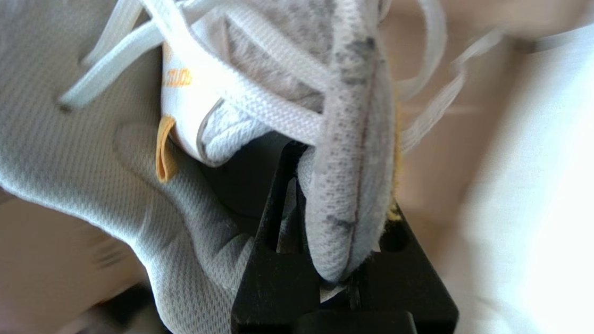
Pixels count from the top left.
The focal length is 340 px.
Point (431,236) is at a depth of 55.6cm.
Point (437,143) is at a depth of 47.5cm.
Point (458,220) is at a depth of 52.0cm.
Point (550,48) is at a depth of 35.6cm.
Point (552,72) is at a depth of 36.6cm.
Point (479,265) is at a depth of 53.0cm.
